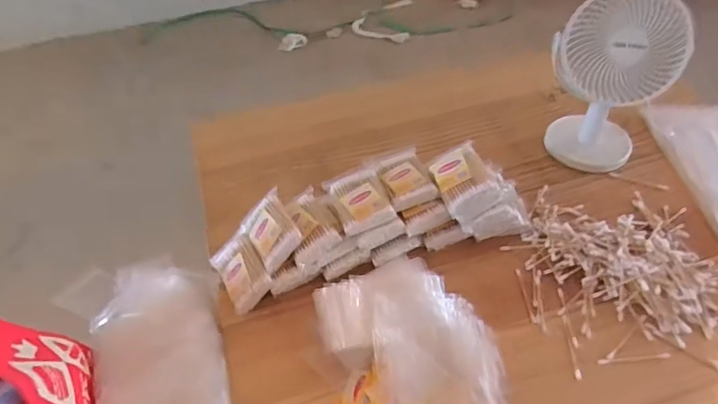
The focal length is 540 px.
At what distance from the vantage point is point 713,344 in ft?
1.773

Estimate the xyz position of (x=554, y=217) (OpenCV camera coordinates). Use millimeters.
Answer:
(238, 19, 657)

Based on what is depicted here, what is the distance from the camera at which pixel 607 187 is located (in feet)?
2.333

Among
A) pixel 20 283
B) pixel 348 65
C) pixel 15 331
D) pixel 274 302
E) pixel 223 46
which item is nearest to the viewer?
pixel 15 331

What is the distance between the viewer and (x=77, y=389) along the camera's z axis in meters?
0.479

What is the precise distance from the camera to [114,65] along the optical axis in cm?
189.7

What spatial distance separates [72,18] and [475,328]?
2075 millimetres

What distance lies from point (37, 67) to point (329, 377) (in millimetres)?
1842

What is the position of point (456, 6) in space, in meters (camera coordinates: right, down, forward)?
(0.395, -0.795, 2.194)

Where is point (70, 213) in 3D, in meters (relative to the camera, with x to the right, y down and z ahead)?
(-0.419, 0.017, 0.784)

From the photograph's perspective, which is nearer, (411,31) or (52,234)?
(52,234)

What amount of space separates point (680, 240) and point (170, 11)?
6.364 feet

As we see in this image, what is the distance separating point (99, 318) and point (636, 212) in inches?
25.69

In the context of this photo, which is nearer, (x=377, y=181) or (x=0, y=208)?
(x=377, y=181)

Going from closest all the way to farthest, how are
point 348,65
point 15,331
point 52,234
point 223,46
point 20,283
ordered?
point 15,331 < point 20,283 < point 52,234 < point 348,65 < point 223,46

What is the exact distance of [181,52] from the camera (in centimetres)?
195.3

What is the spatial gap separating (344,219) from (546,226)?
24.5cm

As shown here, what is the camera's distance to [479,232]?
2.015 feet

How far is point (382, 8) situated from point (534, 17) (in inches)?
23.84

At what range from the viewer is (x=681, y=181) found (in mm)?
711

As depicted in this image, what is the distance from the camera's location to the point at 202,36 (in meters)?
2.036

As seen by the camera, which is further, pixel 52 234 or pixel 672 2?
pixel 52 234

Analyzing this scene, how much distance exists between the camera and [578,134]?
0.763 metres
